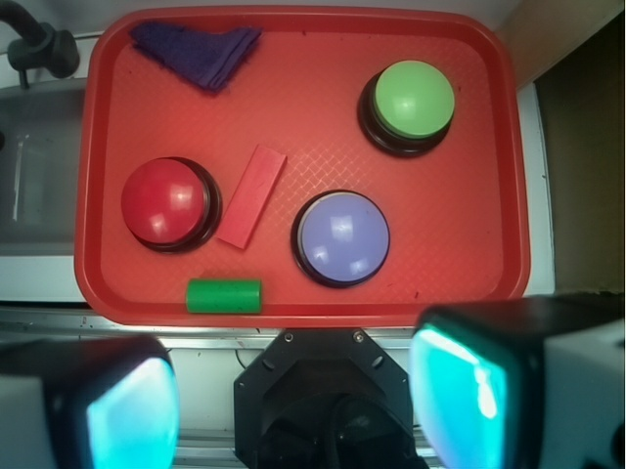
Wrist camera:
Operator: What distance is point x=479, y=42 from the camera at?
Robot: ~31.1 cm
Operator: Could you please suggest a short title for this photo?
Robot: Colourful objects on a tray
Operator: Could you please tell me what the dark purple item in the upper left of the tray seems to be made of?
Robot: It seems to be made of fabric.
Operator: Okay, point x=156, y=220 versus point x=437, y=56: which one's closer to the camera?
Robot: point x=156, y=220
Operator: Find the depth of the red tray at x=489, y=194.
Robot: ~30.8 cm
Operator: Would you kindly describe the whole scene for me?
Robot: A red tray holds three domed buttons with dark bases, in red, green and bluish purple, along with a red block, a green cylinder and a folded dark purple cloth. A grey sink with a dark tap is partly visible on the left, and something brown is on the right. Parts of the gripper, with two glowing blue-green areas, show along the bottom edge.
